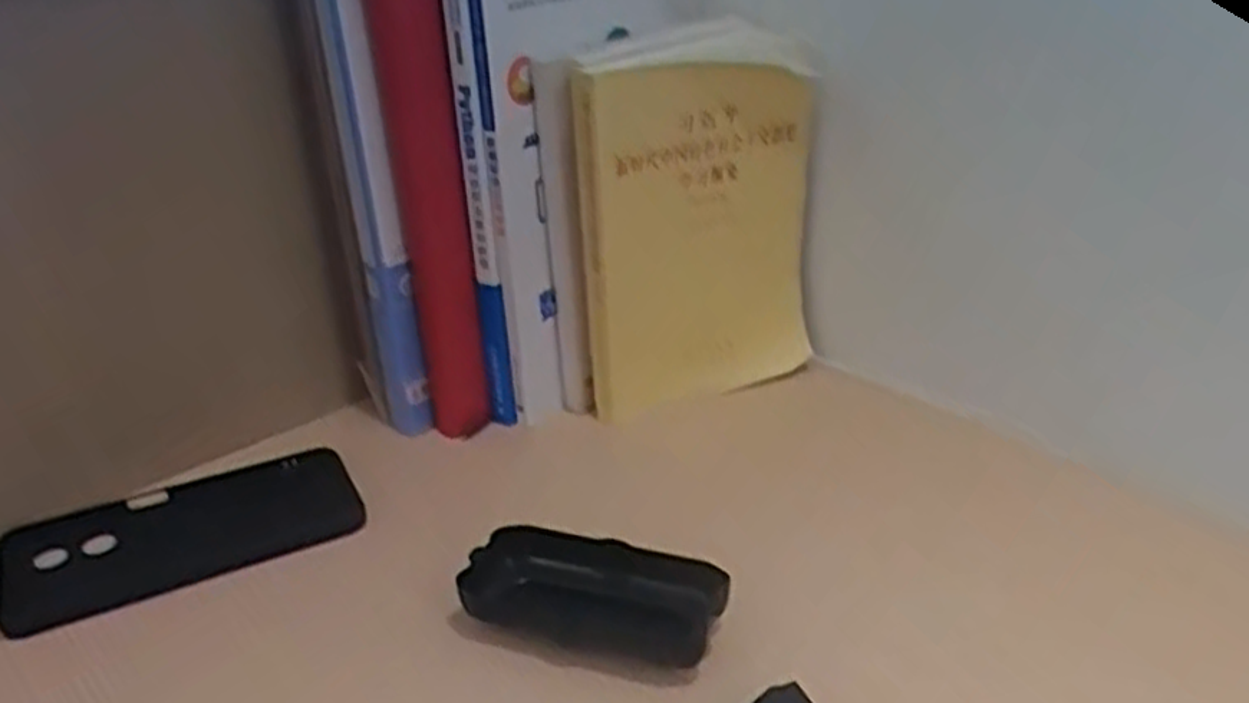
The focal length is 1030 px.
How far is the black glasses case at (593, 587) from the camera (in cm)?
45.0
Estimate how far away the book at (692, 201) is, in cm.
58.3
